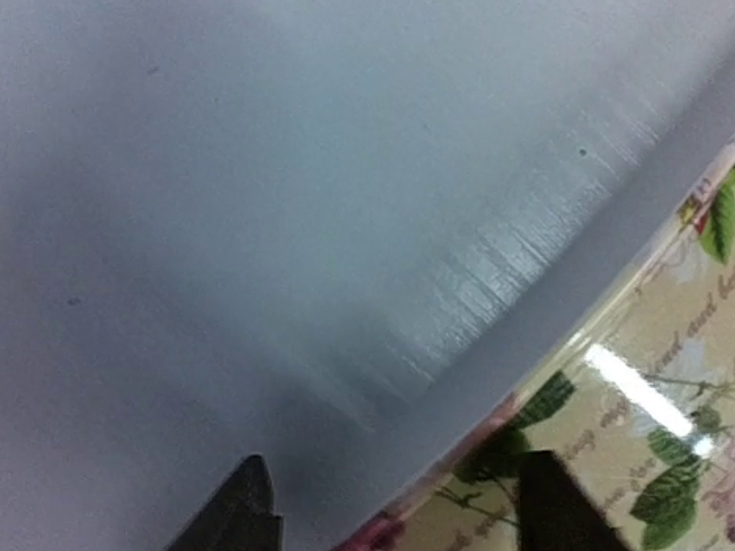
(1) From the jaws, how far left or right is the floral tray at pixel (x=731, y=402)?
Solution: 7.4 centimeters right
(2) Let me know the depth of the floral tray.
Solution: 9.9 centimeters
